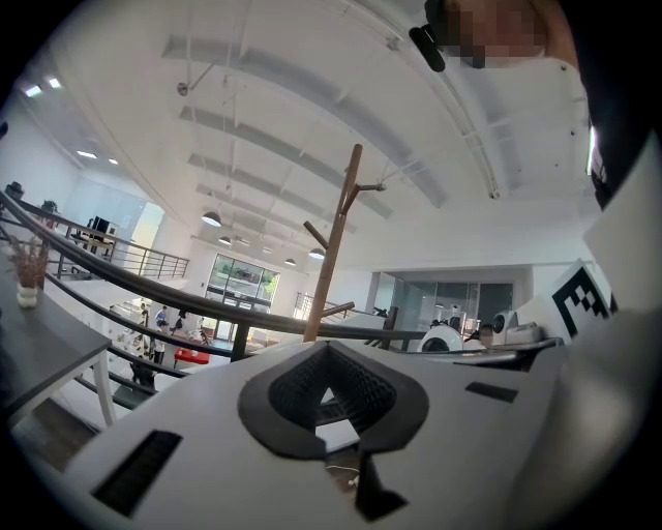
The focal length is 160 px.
- At which pixel can you see the coat rack, and how far away, in cm? If something is missing from the image, reply 'unknown'.
= [333, 243], 40 centimeters
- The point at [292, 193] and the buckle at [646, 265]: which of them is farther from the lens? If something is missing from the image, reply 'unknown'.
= unknown
